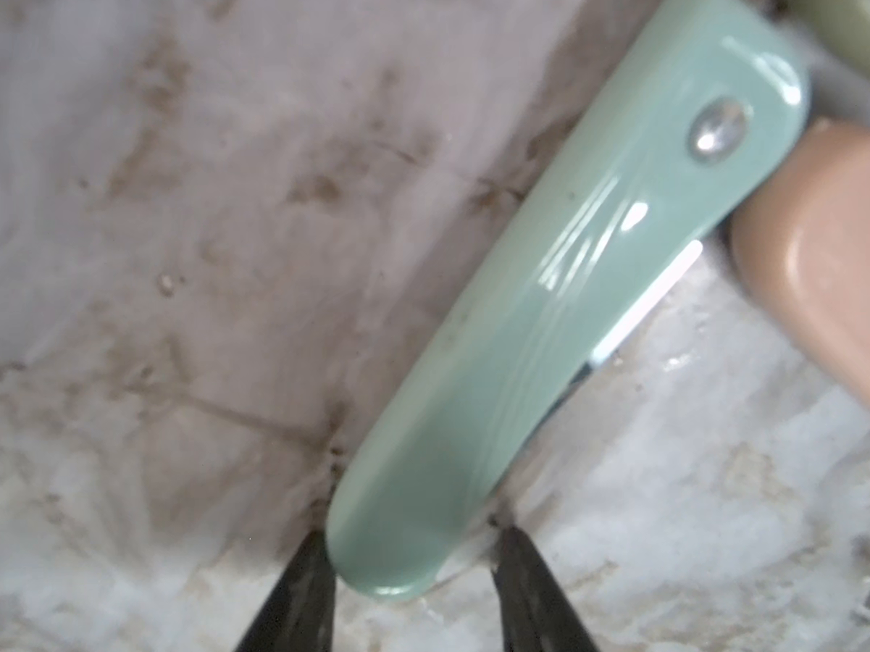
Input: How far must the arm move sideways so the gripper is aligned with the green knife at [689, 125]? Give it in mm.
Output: right 31 mm
